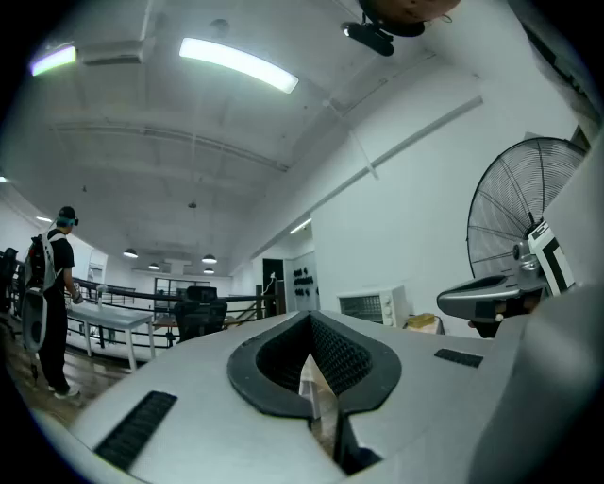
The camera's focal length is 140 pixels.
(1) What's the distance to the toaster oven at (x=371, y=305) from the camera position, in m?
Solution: 0.99 m
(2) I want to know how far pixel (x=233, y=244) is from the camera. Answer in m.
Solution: 5.58 m
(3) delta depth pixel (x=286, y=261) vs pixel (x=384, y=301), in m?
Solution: 5.06 m
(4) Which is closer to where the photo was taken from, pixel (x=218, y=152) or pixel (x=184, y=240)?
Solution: pixel (x=218, y=152)
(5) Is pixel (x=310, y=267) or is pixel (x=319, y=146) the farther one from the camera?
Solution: pixel (x=310, y=267)
